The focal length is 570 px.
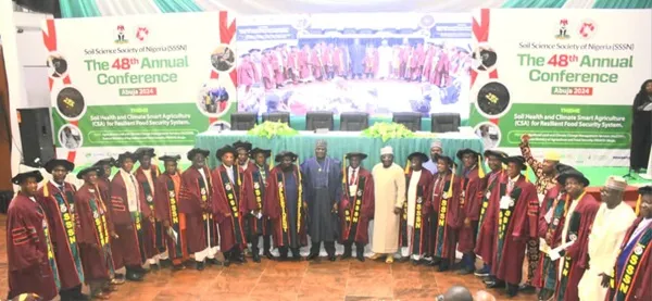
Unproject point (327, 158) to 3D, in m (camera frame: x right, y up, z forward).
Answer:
(0.02, -0.09, 6.96)

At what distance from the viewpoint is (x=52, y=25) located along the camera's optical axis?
9719 mm

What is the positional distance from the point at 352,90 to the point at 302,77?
899 mm

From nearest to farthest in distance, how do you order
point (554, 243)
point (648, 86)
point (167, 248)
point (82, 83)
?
point (554, 243) → point (167, 248) → point (648, 86) → point (82, 83)

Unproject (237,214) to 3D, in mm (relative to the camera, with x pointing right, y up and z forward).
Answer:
(-1063, -770, 6801)

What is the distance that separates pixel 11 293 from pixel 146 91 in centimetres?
521

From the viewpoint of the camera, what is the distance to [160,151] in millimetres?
10109

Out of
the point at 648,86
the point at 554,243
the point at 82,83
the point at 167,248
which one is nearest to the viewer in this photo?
the point at 554,243

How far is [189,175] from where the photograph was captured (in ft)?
21.7

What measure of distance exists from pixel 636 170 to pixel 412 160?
431 cm

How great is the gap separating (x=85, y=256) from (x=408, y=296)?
3334 millimetres

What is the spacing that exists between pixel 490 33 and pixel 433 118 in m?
1.80

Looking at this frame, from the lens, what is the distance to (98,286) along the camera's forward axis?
5941mm

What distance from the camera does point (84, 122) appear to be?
10070 mm

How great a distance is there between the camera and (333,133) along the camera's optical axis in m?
7.47

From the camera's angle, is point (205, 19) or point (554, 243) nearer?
point (554, 243)

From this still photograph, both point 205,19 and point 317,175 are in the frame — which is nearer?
point 317,175

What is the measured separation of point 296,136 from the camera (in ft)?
23.7

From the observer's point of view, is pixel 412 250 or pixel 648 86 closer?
pixel 412 250

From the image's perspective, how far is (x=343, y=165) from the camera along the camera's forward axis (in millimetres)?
6984

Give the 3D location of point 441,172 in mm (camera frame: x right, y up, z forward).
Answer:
(1341, -252, 6566)

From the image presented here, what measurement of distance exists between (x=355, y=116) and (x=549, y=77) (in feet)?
10.6

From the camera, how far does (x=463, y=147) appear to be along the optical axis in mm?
7039
